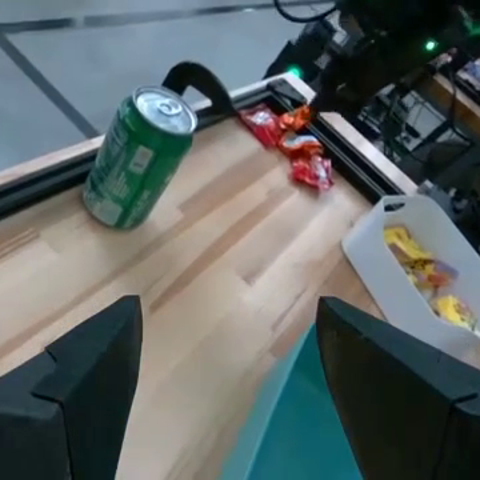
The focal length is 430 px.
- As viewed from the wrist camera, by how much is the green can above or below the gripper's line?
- up: 1.2 centimetres
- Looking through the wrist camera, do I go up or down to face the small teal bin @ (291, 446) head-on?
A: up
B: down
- B
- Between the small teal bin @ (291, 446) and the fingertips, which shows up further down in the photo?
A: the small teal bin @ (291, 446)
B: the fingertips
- A
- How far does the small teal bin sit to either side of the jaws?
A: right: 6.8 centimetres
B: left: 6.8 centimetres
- A
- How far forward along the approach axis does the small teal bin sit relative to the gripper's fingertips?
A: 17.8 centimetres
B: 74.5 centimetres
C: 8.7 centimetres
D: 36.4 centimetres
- A
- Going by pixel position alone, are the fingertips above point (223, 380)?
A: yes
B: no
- A
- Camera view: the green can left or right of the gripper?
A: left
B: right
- A
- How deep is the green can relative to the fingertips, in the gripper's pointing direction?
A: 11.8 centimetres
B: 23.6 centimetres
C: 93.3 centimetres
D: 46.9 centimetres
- B
